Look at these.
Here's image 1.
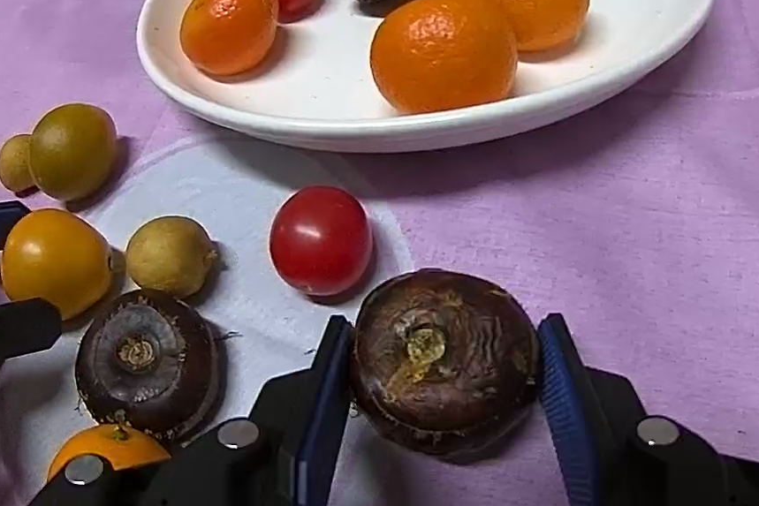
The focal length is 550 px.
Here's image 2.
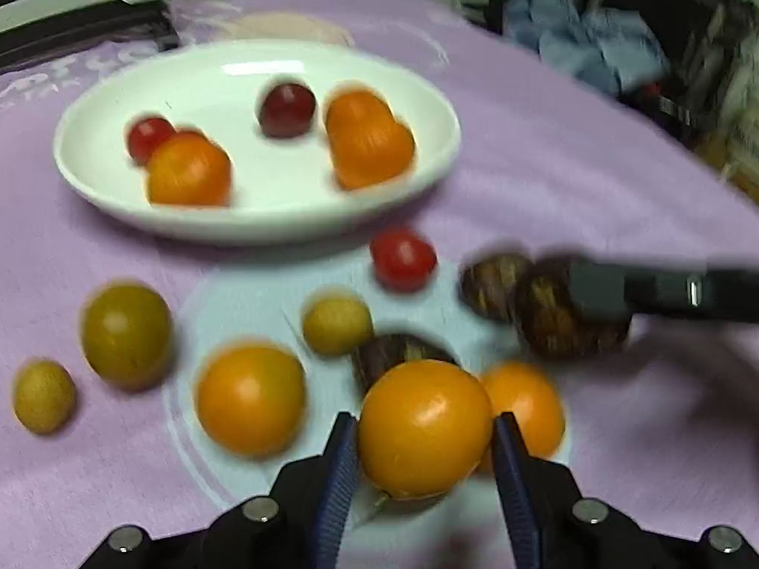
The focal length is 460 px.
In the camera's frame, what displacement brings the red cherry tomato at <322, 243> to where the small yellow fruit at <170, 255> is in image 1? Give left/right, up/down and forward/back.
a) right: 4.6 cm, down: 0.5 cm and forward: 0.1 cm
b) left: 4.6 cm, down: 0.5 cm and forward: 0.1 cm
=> b
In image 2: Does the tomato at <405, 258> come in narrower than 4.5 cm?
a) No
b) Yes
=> b
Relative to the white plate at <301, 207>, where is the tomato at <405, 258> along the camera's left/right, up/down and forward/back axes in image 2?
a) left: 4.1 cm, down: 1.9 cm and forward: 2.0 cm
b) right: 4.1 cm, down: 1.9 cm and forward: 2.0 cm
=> b
